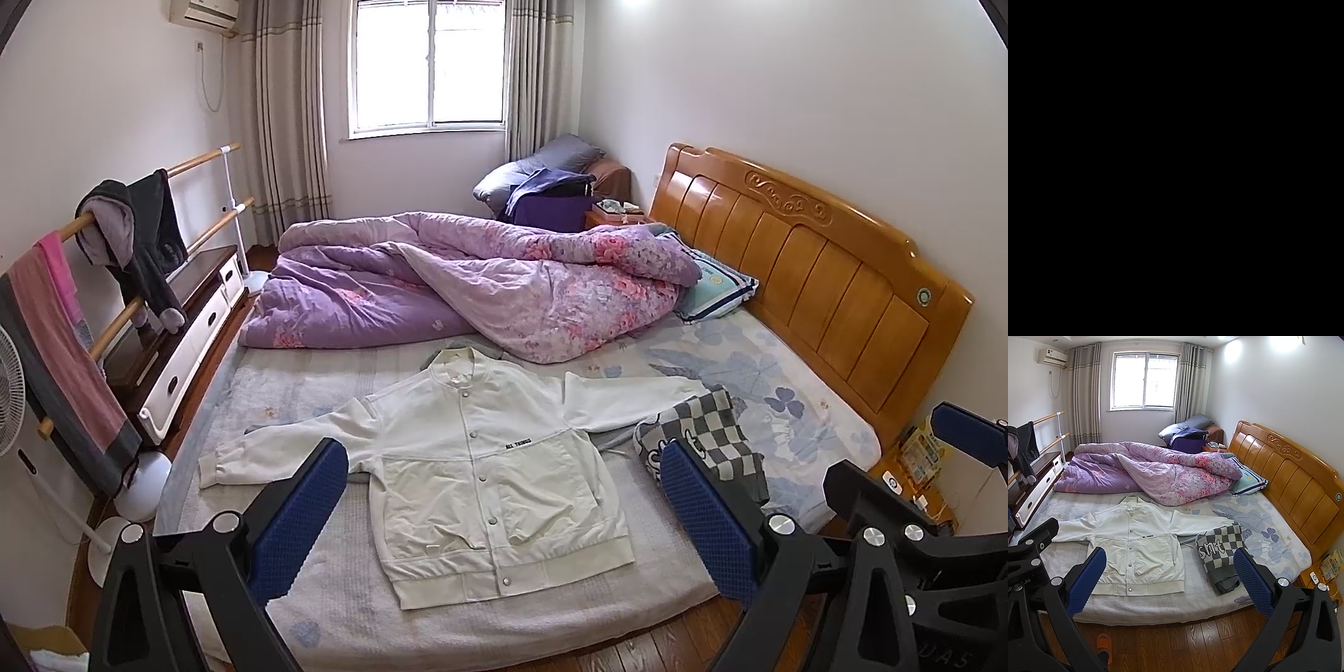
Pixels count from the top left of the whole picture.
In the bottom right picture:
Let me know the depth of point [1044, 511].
Its depth is about 85.2 centimetres.
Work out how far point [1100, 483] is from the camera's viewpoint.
111.9 centimetres from the camera.
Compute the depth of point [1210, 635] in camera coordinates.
Close to 77.5 centimetres.
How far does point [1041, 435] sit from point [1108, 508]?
Around 209.7 centimetres, point to point.
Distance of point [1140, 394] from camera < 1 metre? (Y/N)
N
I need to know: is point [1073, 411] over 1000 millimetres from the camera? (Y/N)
Y
